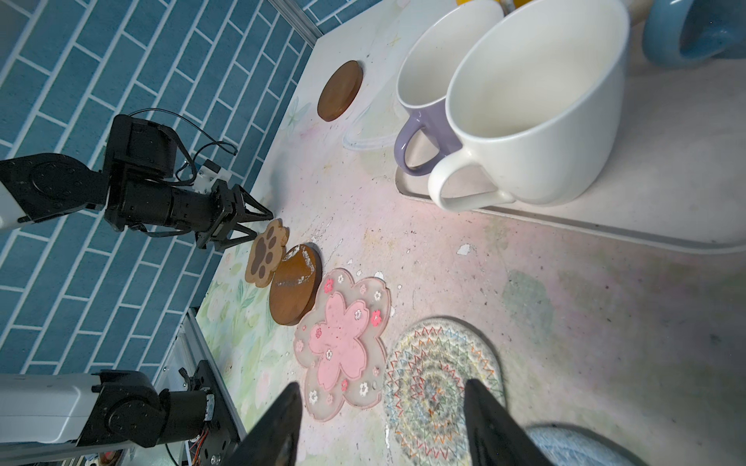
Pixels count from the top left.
the light blue mug @ (692, 30) relative offset (hand frame) (cm; positive means right and down and forward) = 15.3, -11.7, 9.3
the lavender mug @ (441, 47) lateral side = right
depth reading for the lavender mug @ (441, 47) (cm) = 23.1
